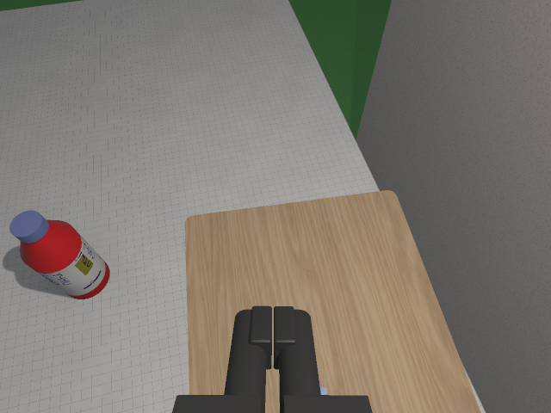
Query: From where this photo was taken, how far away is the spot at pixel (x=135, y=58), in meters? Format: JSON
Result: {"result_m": 0.729}
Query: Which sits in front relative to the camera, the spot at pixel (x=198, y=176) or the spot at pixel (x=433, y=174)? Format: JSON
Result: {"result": "spot at pixel (x=198, y=176)"}
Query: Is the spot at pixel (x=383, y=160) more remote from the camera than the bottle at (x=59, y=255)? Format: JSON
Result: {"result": true}
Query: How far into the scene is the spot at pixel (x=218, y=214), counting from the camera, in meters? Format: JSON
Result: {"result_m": 0.541}
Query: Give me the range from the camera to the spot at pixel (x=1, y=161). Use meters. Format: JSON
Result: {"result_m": 0.595}
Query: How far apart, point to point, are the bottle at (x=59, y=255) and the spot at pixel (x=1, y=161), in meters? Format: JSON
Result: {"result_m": 0.310}
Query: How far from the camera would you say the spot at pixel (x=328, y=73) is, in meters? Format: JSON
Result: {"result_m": 2.049}
